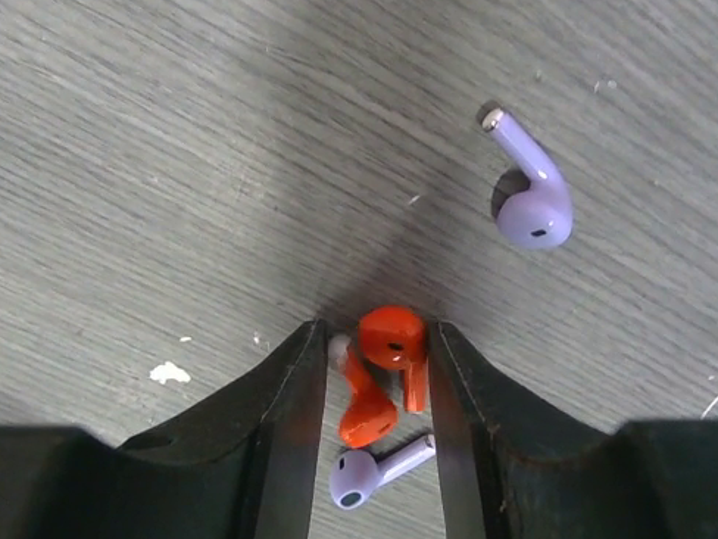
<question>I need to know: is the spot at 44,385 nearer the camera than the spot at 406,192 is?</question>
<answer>nope</answer>
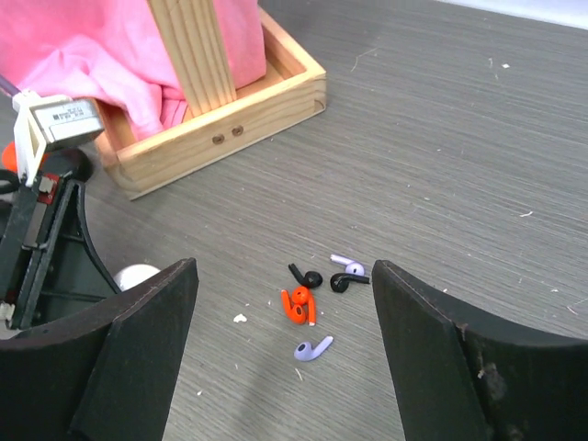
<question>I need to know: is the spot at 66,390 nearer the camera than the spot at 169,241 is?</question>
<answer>yep</answer>
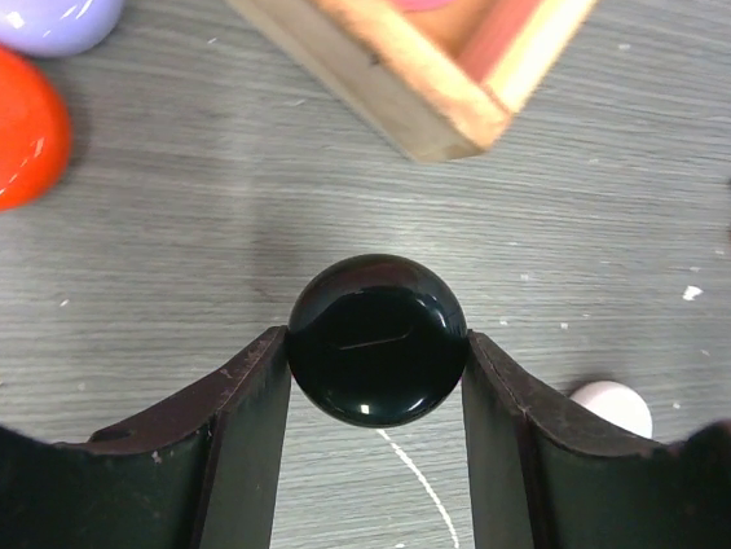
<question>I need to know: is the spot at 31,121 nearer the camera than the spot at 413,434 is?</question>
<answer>yep</answer>
